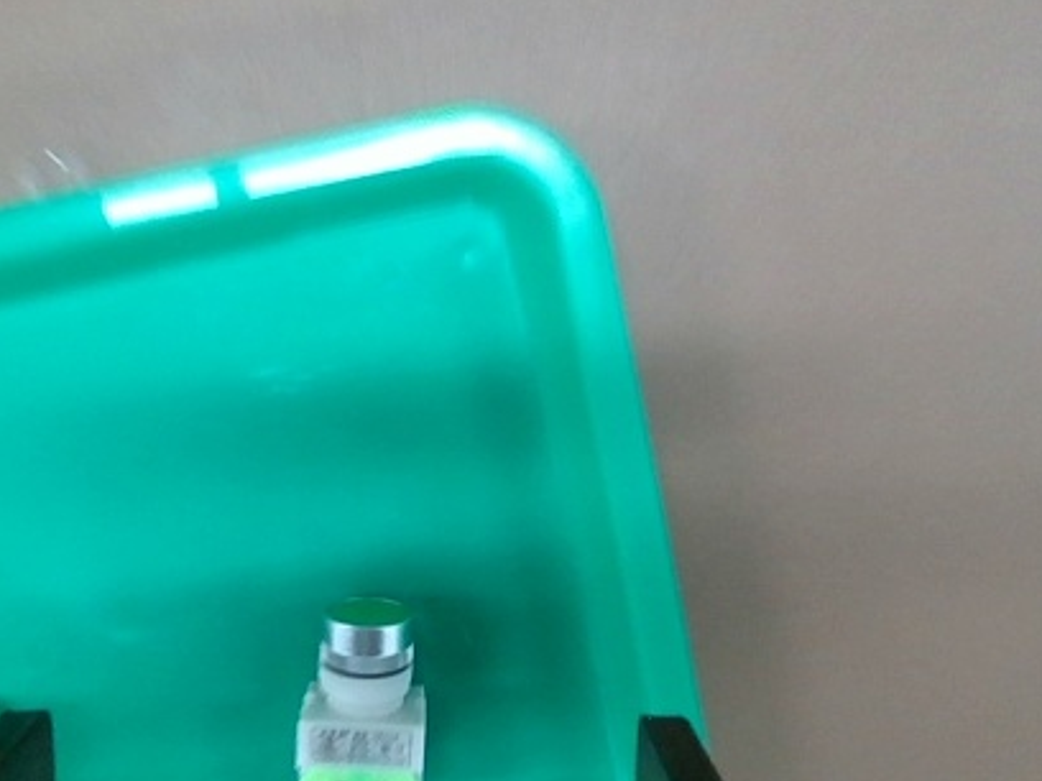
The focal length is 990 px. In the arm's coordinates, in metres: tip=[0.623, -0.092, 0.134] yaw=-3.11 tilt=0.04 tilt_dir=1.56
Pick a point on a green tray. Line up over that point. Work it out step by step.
Green tray: at (65, 455)
Where the gripper would land: (379, 504)
Gap right in the picture ≈ -0.096 m
Gap up in the picture ≈ 0.018 m
Picture right, in the arm's axes = (cos(yaw), sin(yaw)) = (cos(-3.11), sin(-3.11)) = (-1.000, -0.032)
Picture up, in the arm's axes = (-sin(yaw), cos(yaw)) = (0.032, -1.000)
Move = gap right · picture right + gap up · picture up = -0.096 · (-1.000, -0.032) + 0.018 · (0.032, -1.000) = (0.097, -0.015) m
Target = tip + move = (0.623, -0.092) + (0.097, -0.015) = (0.720, -0.107) m
Length of the move = √(0.097² + (-0.015)²) = 0.098 m
Lined up to begin with (within 0.02 m)? 0.098 ≥ 0.02, so no
